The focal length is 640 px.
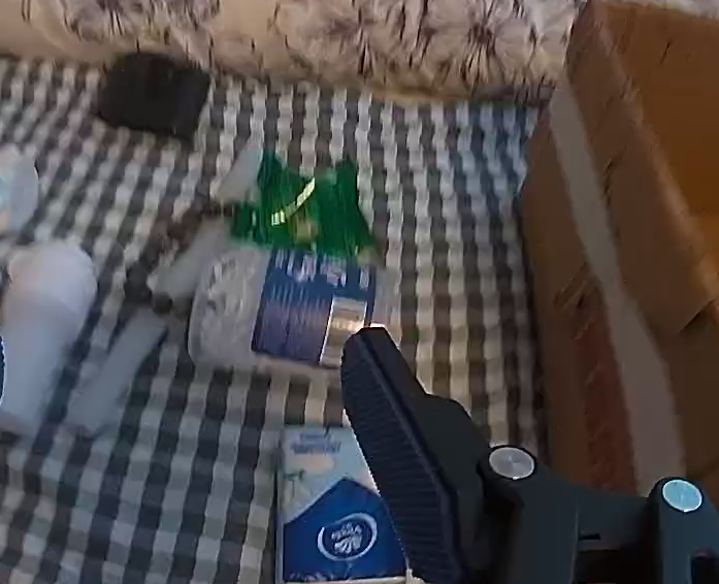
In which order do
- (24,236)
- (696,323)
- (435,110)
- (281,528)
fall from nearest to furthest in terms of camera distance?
(696,323)
(281,528)
(24,236)
(435,110)

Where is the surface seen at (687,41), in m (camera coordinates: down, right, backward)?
(-0.122, 0.192, -0.303)

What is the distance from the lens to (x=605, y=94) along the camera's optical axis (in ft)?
0.853

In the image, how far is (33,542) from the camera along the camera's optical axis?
241 millimetres

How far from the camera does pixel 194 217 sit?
36.3cm

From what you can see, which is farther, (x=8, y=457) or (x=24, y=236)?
(x=24, y=236)

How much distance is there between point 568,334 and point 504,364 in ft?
0.159

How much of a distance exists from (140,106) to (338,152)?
13.5 cm

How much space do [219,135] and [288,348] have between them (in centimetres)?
18.9

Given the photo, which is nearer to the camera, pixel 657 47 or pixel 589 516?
pixel 589 516

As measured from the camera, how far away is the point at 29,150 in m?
0.372

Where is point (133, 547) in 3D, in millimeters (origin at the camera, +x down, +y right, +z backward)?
(115, -89, -251)

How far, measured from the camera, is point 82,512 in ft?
0.831

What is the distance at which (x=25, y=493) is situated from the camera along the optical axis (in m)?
0.253

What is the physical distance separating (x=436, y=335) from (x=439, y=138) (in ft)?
0.506

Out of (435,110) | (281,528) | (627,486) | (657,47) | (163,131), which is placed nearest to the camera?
(627,486)

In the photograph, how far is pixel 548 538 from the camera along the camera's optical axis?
7.6 cm

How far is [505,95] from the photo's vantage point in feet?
1.486

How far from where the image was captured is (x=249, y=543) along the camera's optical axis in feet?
0.869

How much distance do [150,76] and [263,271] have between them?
0.634ft

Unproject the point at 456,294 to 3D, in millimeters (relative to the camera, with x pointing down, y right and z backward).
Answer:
(3, 55, -361)

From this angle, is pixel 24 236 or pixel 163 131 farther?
pixel 163 131

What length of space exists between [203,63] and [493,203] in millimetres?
222
